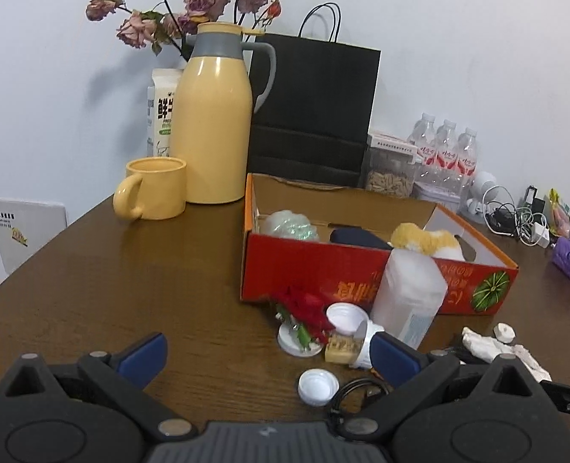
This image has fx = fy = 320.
**Question:** Give me the range from the camera to the white cap at 318,387. I need it in centimetres. Answer in JSON.
**Answer:** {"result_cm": 21.2}

**Question:** Is it more than 72cm from the camera to the yellow plush toy at 427,238? Answer in JSON.
**Answer:** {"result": false}

**Question:** does the camera sit more than 70cm from the yellow thermos at 216,117
Answer in JSON.
**Answer:** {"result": false}

**Question:** Depth of the red flower at 306,309 from the viewer? I need it in centimetres. Answer in JSON.
**Answer:** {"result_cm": 24.7}

